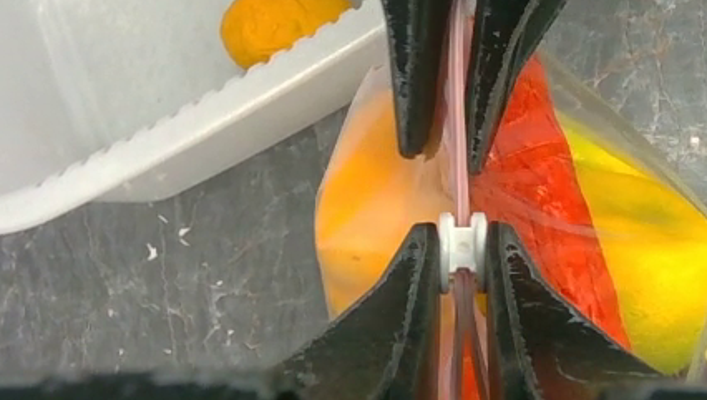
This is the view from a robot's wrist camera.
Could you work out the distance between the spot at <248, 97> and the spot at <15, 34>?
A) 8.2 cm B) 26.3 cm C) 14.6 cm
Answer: B
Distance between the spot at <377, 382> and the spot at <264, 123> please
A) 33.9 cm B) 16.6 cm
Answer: A
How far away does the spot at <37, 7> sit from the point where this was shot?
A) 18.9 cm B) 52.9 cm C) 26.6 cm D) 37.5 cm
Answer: B
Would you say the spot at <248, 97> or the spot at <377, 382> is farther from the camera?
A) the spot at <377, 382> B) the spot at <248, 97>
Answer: B
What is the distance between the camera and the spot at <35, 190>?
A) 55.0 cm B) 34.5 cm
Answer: B
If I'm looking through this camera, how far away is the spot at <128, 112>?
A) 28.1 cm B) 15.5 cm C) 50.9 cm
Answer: C
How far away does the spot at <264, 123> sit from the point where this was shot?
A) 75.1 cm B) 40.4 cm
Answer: B
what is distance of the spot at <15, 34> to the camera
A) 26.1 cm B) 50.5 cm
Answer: B
